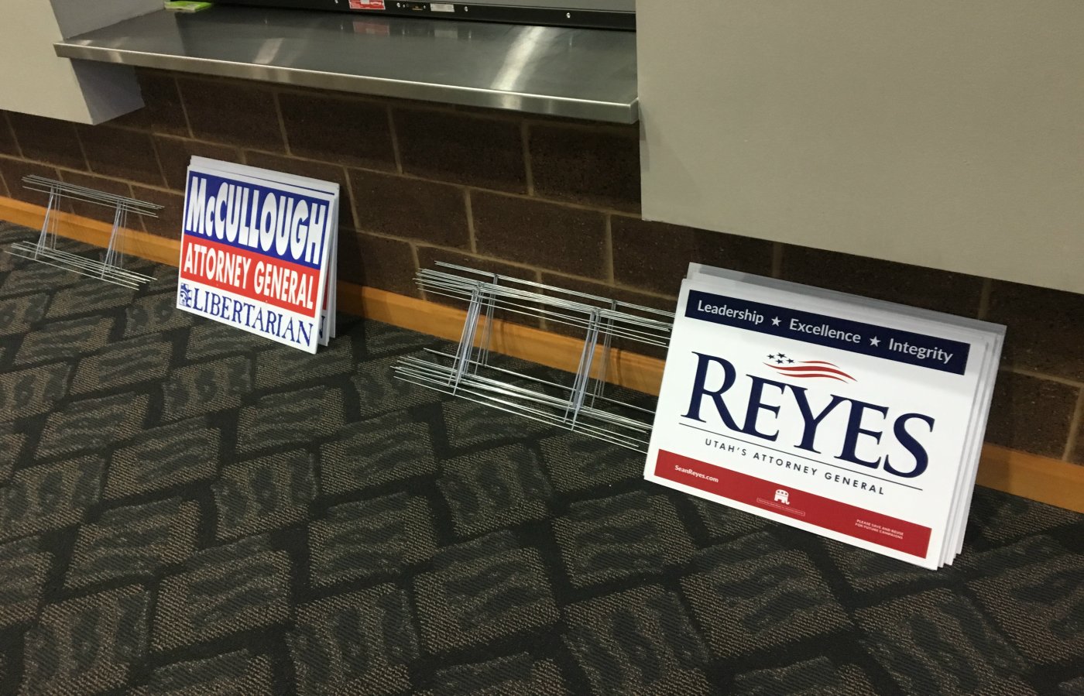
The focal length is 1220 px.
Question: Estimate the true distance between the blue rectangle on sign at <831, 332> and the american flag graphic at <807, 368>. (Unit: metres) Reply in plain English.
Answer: Straight-line distance, the blue rectangle on sign at <831, 332> to the american flag graphic at <807, 368>: 0.09 metres.

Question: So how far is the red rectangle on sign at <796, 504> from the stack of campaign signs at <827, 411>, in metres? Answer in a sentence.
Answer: As the crow flies, the red rectangle on sign at <796, 504> to the stack of campaign signs at <827, 411> is 0.20 metres.

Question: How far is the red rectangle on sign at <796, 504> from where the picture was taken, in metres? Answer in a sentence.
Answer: The red rectangle on sign at <796, 504> appears at a camera distance of 2.45 metres.

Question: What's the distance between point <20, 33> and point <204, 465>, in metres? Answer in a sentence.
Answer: Taking depth into account, point <20, 33> and point <204, 465> are 1.12 metres apart.

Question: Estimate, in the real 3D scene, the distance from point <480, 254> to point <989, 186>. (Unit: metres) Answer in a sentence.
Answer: The estimated distance from point <989, 186> to point <480, 254> is 1.27 metres.

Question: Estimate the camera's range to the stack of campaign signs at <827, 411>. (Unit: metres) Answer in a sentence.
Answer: Judging by eye, the stack of campaign signs at <827, 411> is 2.42 metres from the camera.

